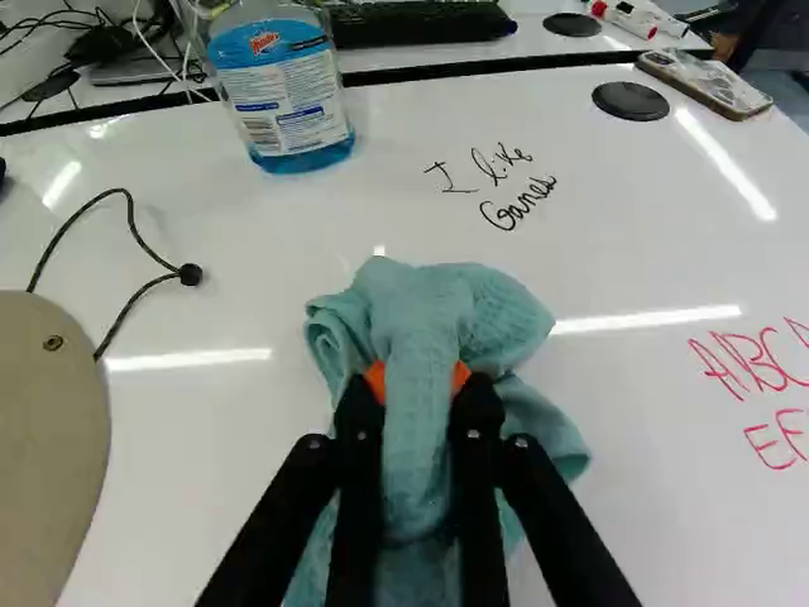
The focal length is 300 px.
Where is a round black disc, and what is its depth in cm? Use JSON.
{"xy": [625, 100], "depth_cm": 35.9}
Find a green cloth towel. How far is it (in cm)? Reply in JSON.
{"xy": [417, 319], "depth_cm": 14.2}
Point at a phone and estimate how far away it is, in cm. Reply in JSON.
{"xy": [709, 82], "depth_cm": 36.2}
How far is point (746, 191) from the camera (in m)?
0.284
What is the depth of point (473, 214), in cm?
27.8
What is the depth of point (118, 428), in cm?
17.9
